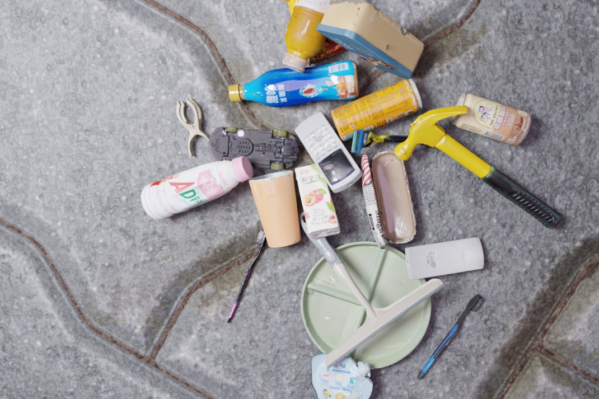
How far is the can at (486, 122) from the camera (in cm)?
85.3
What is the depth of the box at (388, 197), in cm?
86.5
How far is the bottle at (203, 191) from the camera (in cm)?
88.1
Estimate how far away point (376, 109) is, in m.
0.84
